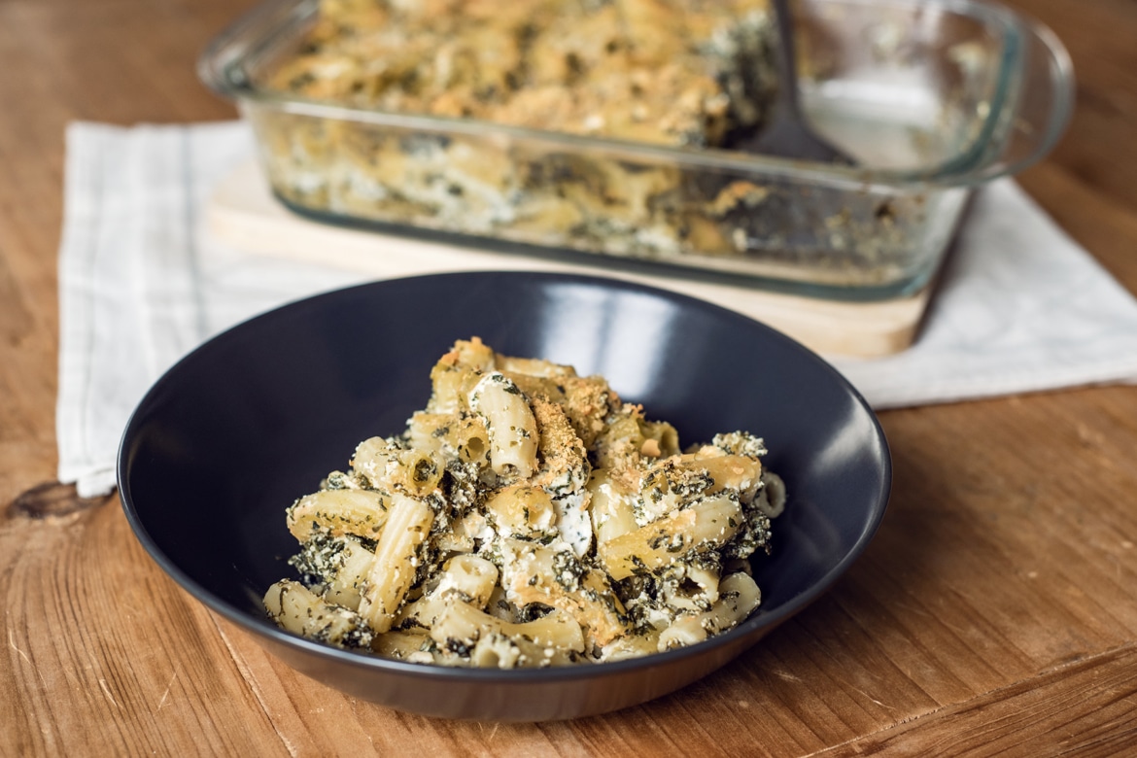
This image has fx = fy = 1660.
<question>Can you estimate how long the dark ceramic bowl at (374, 387) is?
1. 0.230 meters
2. 0.422 meters</question>
<answer>1</answer>
<question>What's the actual width across the pasta tube at (671, 536)?</question>
<answer>0.011 meters</answer>
<question>Which is bigger in real life, the pasta tube at (671, 536) or the wooden plank at (410, 257)?
1. the pasta tube
2. the wooden plank</question>
<answer>2</answer>
<question>Need to know how long the baked pasta at (528, 529) is before moving on.
1. 0.196 meters
2. 0.131 meters</question>
<answer>2</answer>
<question>How long is the bowl rim at (501, 674) in actual size?
1. 0.121 meters
2. 0.185 meters</question>
<answer>2</answer>
